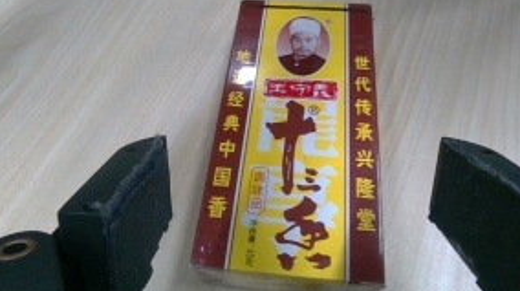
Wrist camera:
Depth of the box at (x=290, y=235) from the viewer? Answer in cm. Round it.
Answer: 12
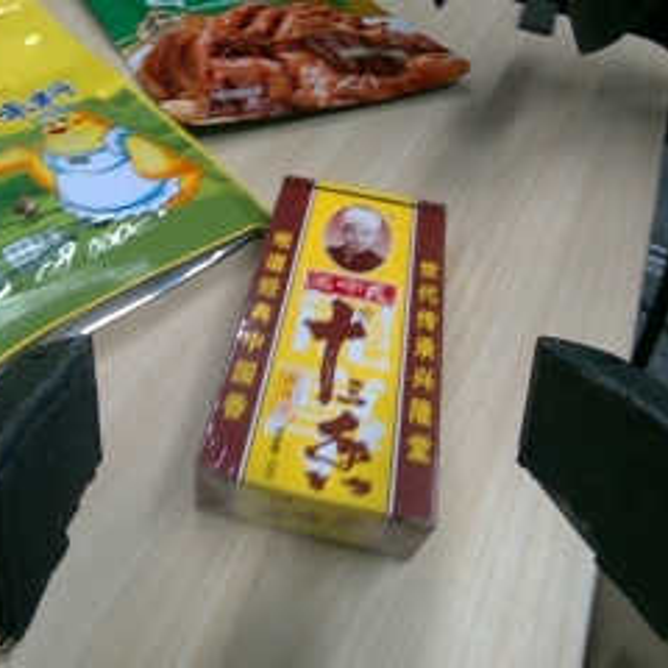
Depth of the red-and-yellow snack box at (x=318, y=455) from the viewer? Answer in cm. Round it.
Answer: 15
